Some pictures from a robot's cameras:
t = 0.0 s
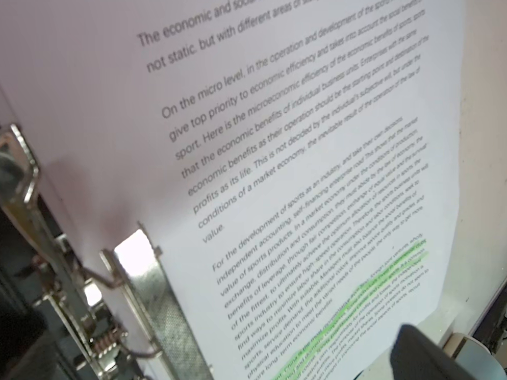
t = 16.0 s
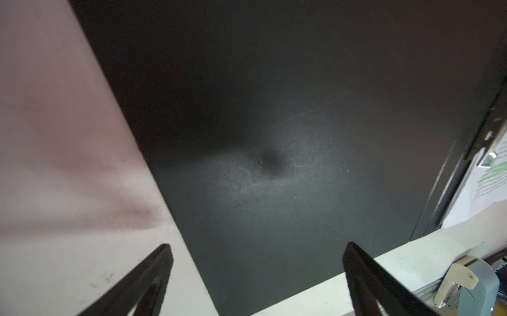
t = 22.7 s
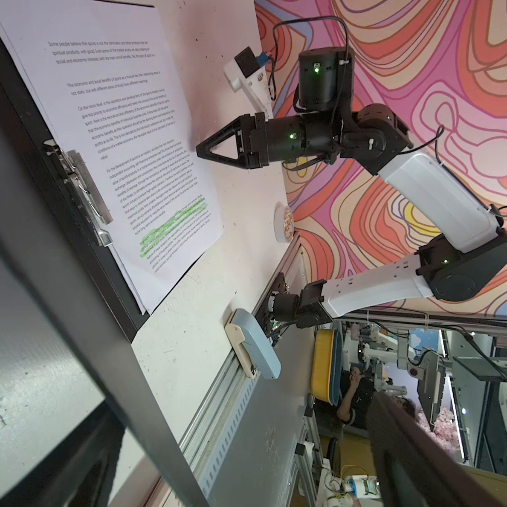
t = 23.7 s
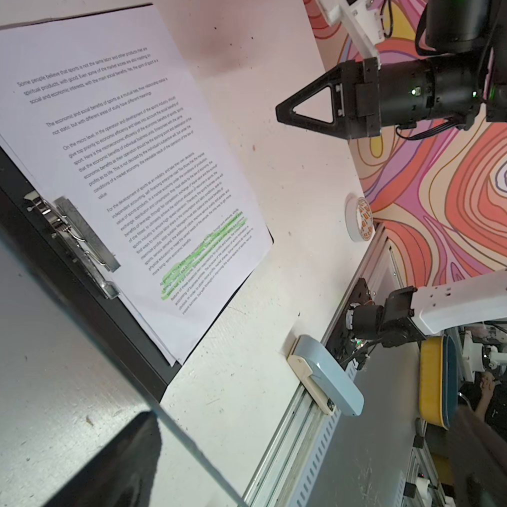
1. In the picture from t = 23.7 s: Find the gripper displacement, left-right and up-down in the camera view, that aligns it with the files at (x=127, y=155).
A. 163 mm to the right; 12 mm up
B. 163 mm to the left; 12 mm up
B
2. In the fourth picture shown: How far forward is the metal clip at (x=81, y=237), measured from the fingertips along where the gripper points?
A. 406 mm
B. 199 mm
B
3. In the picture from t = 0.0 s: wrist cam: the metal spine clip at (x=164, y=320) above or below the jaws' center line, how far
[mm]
11 mm up
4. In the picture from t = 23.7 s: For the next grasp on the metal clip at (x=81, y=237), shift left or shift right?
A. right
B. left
B
